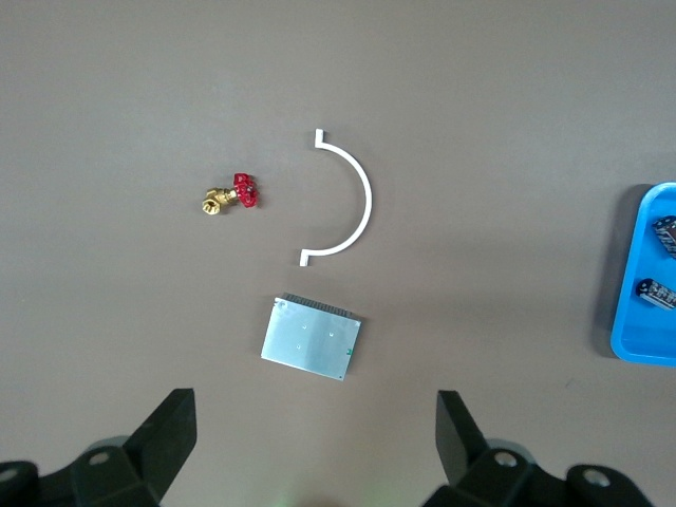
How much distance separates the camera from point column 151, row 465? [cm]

11.8 centimeters.

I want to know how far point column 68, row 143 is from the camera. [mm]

610 millimeters.

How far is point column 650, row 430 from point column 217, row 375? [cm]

70.0 centimeters.

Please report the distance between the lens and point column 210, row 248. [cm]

62.9 centimeters.

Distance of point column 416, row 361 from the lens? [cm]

64.5 centimeters.

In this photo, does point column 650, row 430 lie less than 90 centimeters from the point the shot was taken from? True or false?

True.

